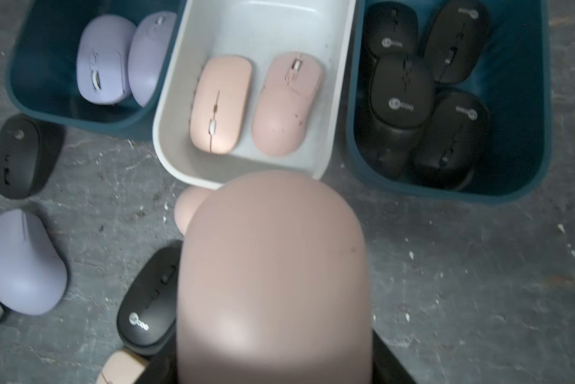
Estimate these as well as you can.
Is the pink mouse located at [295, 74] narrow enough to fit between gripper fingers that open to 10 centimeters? yes
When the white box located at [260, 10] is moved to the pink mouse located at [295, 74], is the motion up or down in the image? down
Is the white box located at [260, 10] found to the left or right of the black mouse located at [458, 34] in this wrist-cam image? left
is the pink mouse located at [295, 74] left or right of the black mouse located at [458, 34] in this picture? left
